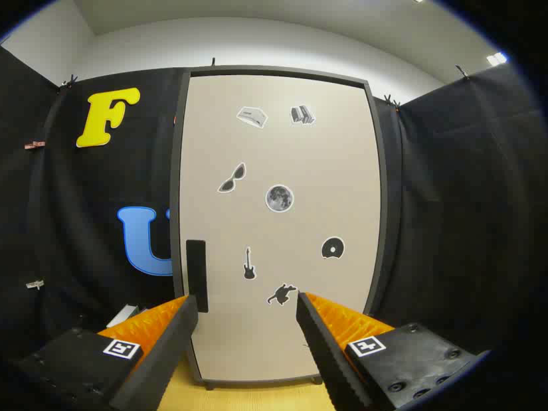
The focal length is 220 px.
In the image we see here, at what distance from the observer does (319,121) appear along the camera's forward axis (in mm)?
353

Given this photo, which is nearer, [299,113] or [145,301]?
[299,113]

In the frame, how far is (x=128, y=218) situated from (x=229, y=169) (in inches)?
24.24

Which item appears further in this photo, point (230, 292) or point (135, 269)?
point (135, 269)

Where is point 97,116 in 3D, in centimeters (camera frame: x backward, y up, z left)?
(-64.7, 46.3, 76.4)

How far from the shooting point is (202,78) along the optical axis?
324mm

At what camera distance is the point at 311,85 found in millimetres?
350

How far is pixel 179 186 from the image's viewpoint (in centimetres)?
32.1

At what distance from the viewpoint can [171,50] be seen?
2.773 ft

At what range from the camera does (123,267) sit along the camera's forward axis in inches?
26.90

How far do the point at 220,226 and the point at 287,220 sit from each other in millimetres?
108

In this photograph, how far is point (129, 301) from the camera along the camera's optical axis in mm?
680

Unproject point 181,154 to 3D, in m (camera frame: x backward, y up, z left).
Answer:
(-0.320, 0.096, 0.147)

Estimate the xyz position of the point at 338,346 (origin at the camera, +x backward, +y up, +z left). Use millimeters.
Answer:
(-79, -76, -33)

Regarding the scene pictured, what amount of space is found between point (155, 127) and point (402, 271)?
4.840 feet

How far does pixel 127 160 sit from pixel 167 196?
0.807 ft

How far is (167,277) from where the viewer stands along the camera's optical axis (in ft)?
2.386

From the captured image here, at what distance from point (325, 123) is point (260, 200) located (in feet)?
0.639

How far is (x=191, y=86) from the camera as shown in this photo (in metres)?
0.321

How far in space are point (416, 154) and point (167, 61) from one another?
4.861 ft

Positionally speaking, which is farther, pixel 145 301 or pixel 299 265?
pixel 145 301
